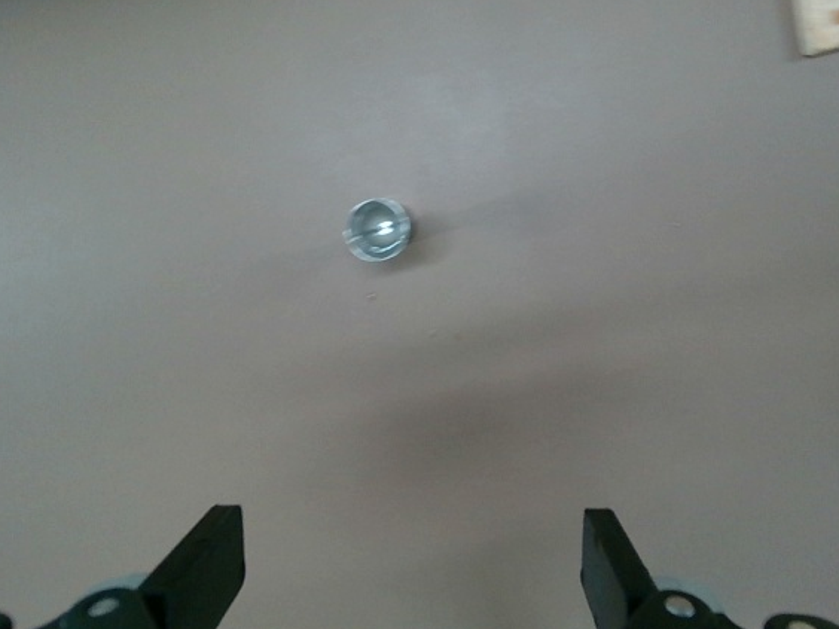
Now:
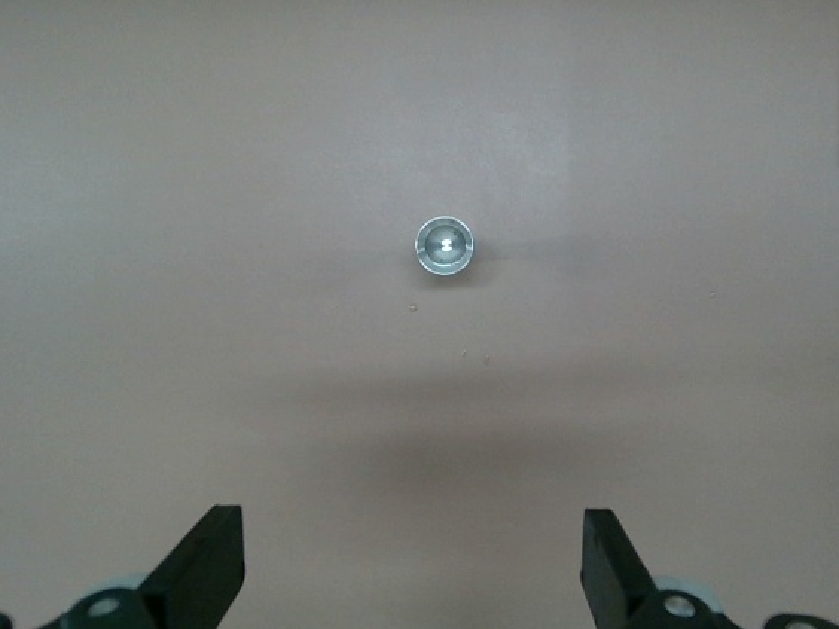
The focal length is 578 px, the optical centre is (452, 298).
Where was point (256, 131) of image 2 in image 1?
[173, 147]
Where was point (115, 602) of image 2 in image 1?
on the gripper
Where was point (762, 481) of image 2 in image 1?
[761, 403]
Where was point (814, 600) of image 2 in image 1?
[834, 511]
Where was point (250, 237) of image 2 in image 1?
[192, 256]
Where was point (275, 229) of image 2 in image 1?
[216, 244]
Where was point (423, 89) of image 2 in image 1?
[334, 68]
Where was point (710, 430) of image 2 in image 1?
[699, 362]
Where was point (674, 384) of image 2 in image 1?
[654, 323]
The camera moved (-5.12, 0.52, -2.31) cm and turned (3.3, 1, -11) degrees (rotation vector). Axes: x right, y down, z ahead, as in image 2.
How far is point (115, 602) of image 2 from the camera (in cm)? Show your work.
Match in image 1: it moves with the camera, so can't triangulate
Depth by eye ≈ 10.4 cm
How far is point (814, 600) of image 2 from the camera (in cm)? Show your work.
Match in image 1: (834, 511)
Lens distortion: small
Corrected for the turn = (834, 511) rotated by (-3.3, -1, 11) degrees = (778, 617)
Disparity in x = 778 - 814 = -36 px
Pixels from centre = 778 - 452 = 326 px
Depth = (focal length · move right - pixels from centre · move ahead) / disparity = (578 · (-5.12) - 326 · (-2.31)) / (-36) = (-2959.36 - (-753.06)) / (-36) = -2206.3 / (-36) = 61.3 cm
